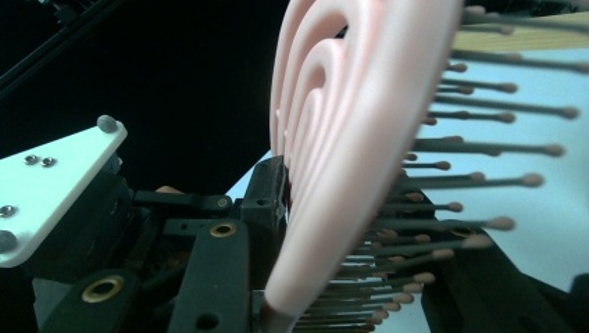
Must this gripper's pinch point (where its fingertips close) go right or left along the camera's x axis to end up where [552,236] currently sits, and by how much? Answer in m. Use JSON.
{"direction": "right", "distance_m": 0.173}

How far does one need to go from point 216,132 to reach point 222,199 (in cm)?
95.3

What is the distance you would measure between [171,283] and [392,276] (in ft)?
0.166

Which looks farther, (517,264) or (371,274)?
(517,264)

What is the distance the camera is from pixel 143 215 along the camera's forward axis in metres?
0.153

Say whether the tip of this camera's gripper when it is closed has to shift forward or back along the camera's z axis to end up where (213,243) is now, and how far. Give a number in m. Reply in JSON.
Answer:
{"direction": "back", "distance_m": 0.046}

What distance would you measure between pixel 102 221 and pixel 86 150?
0.037 meters

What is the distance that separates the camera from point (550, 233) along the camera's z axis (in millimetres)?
213

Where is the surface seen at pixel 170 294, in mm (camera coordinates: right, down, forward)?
(-26, 27, 63)

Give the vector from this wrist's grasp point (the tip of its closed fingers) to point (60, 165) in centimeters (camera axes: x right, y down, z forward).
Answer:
(-9.7, -0.7, 0.1)

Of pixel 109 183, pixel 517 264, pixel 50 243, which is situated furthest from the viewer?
pixel 517 264

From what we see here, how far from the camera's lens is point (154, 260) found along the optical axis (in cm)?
15.0

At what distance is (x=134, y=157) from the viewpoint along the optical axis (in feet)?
3.156

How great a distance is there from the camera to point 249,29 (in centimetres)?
104.0

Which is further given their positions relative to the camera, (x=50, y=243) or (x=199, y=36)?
(x=199, y=36)

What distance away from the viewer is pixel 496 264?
6.2 centimetres

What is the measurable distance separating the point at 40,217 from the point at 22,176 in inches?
0.84

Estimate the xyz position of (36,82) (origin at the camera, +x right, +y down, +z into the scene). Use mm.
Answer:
(-688, -224, 802)

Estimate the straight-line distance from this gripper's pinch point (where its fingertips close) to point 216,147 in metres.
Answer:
1.024

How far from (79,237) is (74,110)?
927mm

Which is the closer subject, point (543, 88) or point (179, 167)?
point (543, 88)

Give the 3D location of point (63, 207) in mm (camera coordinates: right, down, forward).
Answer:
(-82, 15, 107)

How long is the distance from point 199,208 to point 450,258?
126 mm

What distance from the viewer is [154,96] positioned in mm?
944

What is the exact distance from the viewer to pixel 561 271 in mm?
195

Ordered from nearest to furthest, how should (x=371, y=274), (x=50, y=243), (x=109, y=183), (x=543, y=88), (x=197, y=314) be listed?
1. (x=197, y=314)
2. (x=371, y=274)
3. (x=50, y=243)
4. (x=109, y=183)
5. (x=543, y=88)

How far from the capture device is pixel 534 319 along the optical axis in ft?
0.160
